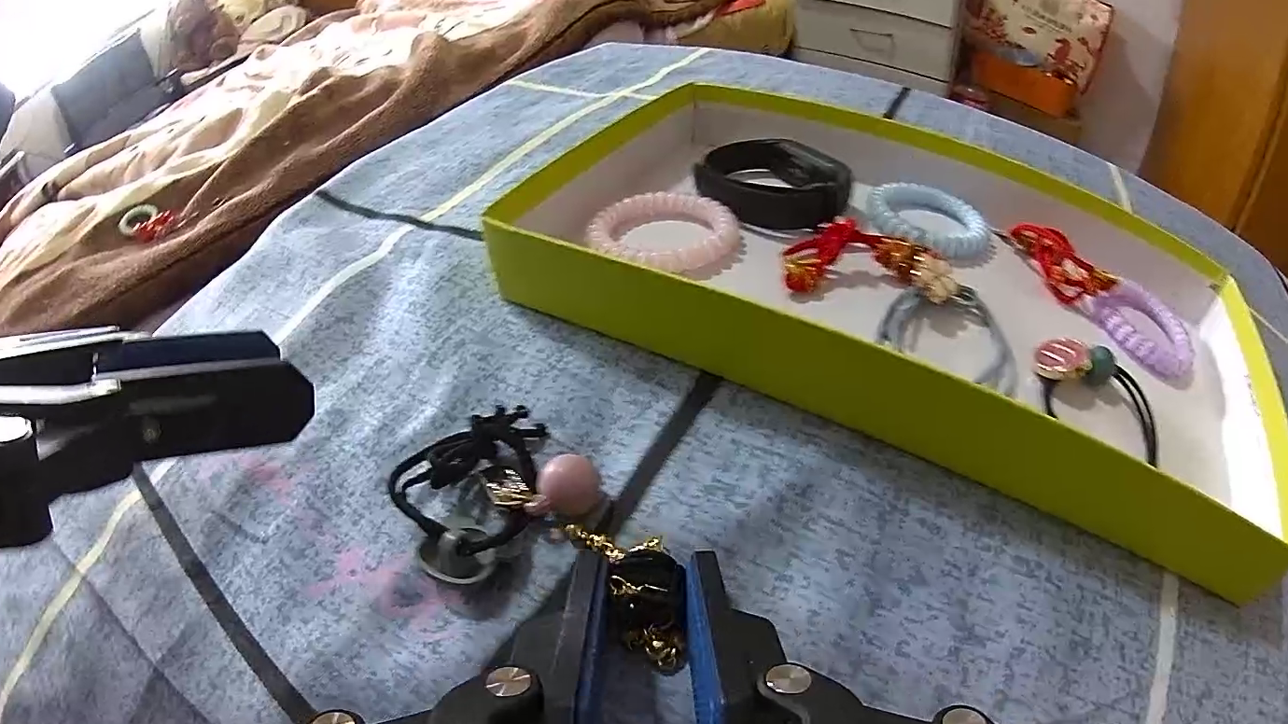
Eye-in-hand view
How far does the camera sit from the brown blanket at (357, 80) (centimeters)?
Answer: Roughly 61.8 cm.
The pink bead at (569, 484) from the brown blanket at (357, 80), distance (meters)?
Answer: About 0.785 m.
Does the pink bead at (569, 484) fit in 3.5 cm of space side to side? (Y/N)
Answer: Y
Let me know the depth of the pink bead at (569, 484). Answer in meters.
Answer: Its depth is about 0.137 m.
